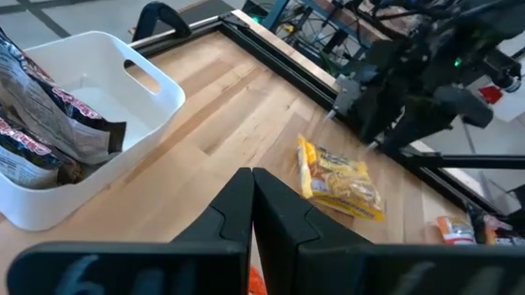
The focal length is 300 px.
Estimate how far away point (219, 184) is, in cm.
38.6
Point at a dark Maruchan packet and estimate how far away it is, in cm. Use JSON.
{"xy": [59, 117], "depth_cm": 23.7}
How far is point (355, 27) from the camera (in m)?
1.489
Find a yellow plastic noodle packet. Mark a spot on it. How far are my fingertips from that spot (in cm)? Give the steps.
Where the fingertips would meet: pixel (255, 182), depth ≈ 11.0 cm
Yellow plastic noodle packet: pixel (338, 186), depth ≈ 42.7 cm
Forward = object depth - fingertip depth = 42.7 - 11.0 = 31.7 cm
Right of the fingertips ≈ 14.8 cm
Down from the fingertips ≈ 6.1 cm
Distance = √(forward² + right² + down²) = √(31.7² + 14.8² + 6.1²) = 35.5 cm
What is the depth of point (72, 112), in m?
0.227
